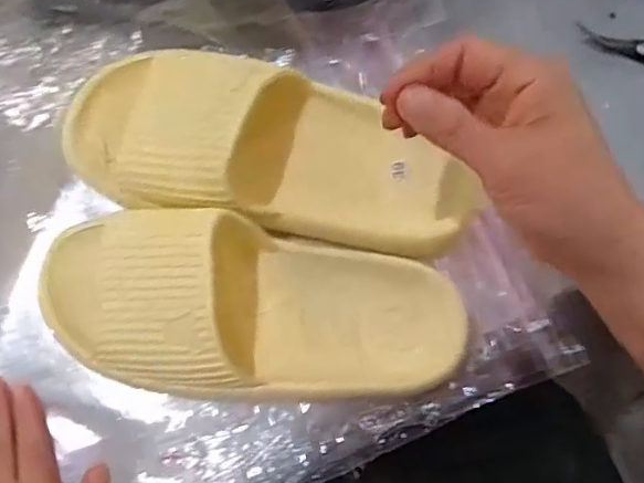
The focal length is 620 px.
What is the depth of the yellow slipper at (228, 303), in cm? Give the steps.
Edges: (39, 303), (464, 303)
Real size across the line of sight ~ 24.7 cm
Size in the image = 464 - 39 = 425 px
Depth = focal length * real size / size in the image = 620 * 24.7 / 425 = 36.0 cm
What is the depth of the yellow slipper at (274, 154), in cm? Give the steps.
Edges: (63, 121), (484, 197)
Real size across the line of sight ~ 25.8 cm
Size in the image = sqrt((484 - 63)**2 + (197 - 121)**2) = 428 px
Depth = focal length * real size / size in the image = 620 * 25.8 / 428 = 37.4 cm
